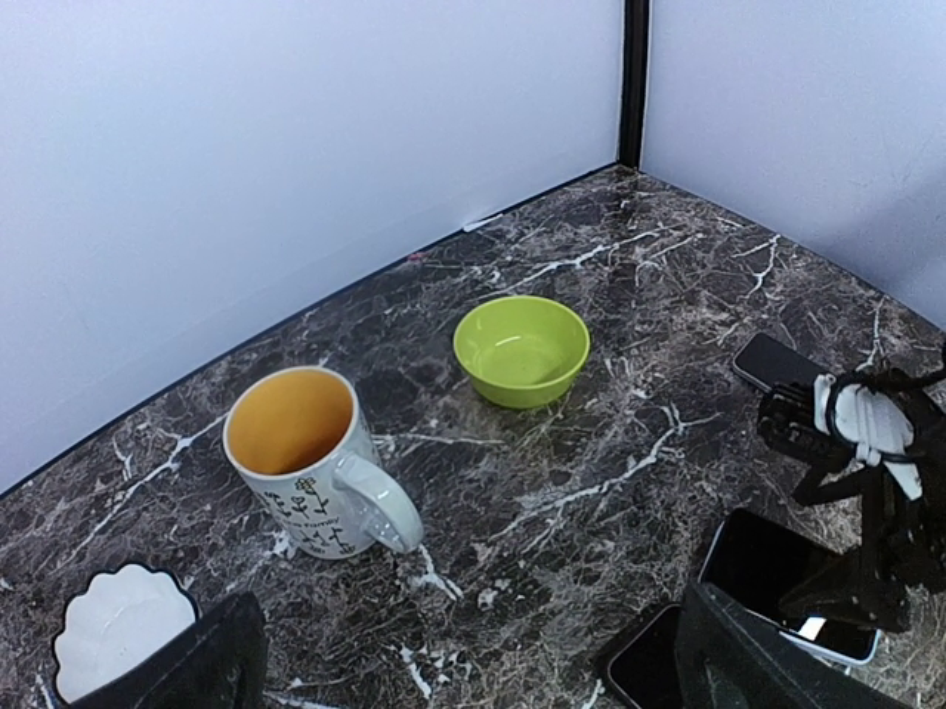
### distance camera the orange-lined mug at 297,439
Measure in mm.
343 millimeters

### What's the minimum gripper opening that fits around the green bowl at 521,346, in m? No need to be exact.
0.11 meters

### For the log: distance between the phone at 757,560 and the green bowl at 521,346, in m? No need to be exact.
0.28 meters

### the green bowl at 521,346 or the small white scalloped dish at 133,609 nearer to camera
the small white scalloped dish

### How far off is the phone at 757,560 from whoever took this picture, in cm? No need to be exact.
29 centimeters

